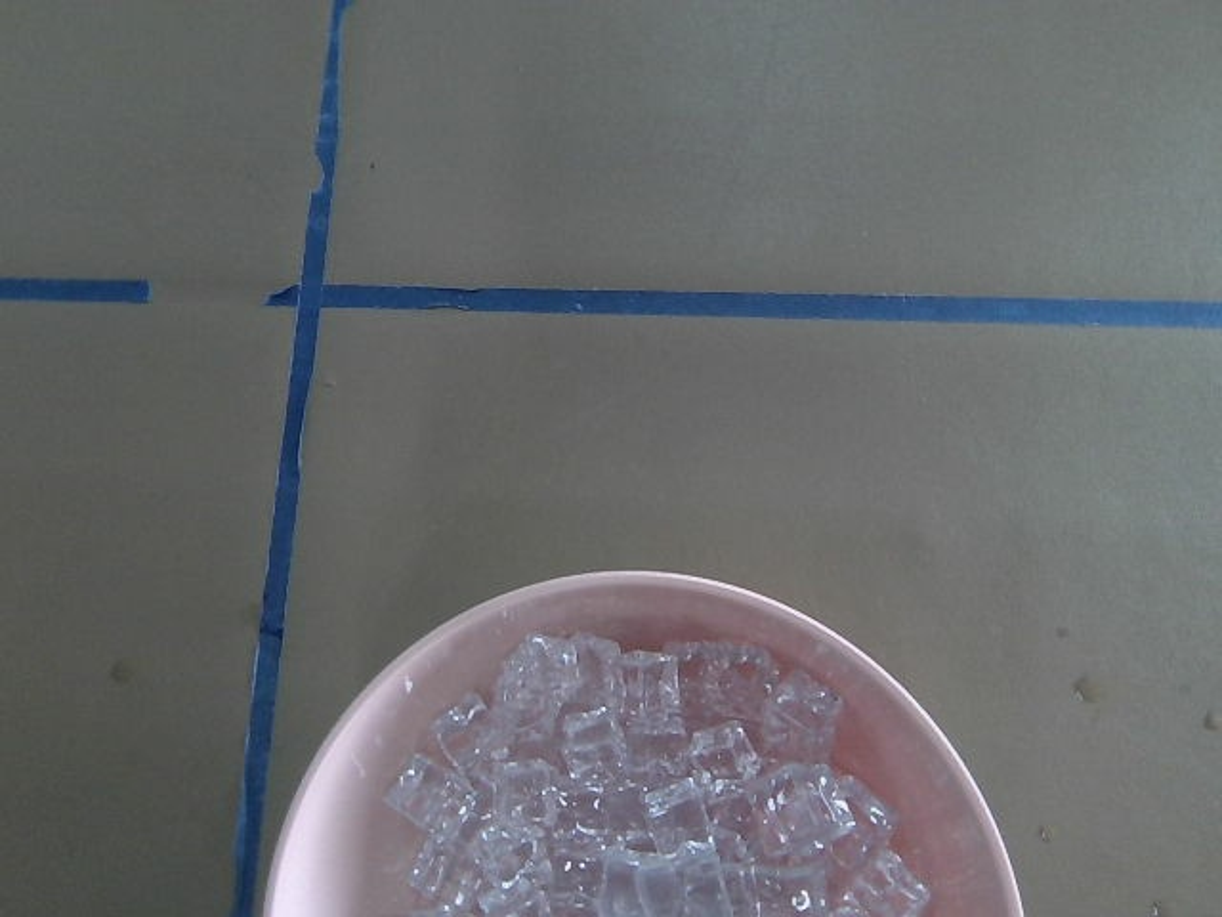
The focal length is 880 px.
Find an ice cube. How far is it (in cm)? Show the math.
Location: (804, 707)
Edge pixels: (764, 707), (836, 726)
Size in the image = √((836 - 764)² + (726 - 707)²) = 74 px
Actual size ≈ 2.3 cm
Depth = focal length × actual size / size in the image = 880 × 2.3 / 74 = 27.4 cm
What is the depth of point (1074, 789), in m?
0.319
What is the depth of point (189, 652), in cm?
35.6
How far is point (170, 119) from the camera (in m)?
0.390
